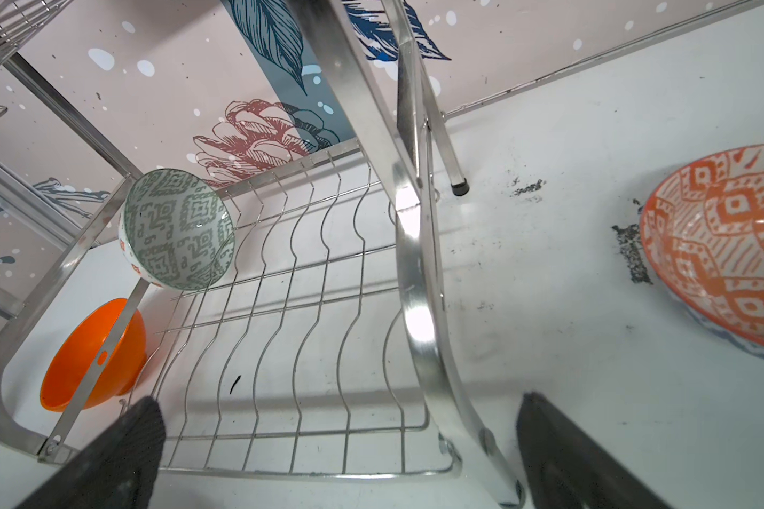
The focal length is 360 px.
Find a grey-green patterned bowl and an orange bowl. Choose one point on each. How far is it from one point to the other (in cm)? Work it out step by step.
Grey-green patterned bowl: at (177, 235), depth ~ 39.4 cm
Orange bowl: at (81, 348), depth ~ 40.7 cm
Gap in the image plane ~ 16.8 cm
Depth gap = 40.7 - 39.4 = 1.3 cm
Total distance = sqrt(gap in the image plane**2 + depth gap**2) = sqrt(16.8**2 + 1.3**2) = 16.9 cm
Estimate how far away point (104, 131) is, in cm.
57.8
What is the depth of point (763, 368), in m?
0.18
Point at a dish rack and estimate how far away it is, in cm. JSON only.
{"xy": [376, 415], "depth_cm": 25.3}
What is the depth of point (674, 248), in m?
0.21
